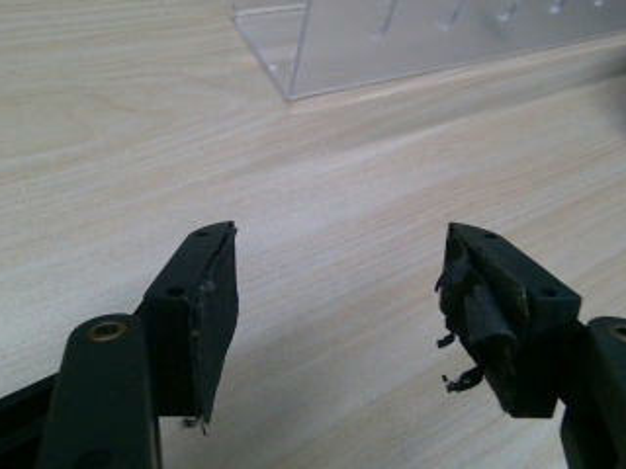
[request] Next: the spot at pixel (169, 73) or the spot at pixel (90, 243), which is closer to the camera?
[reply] spot at pixel (90, 243)
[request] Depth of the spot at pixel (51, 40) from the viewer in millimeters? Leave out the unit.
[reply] 179
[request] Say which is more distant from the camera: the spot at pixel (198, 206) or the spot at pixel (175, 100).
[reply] spot at pixel (175, 100)
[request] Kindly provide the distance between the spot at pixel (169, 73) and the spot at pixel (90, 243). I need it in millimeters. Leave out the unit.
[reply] 89
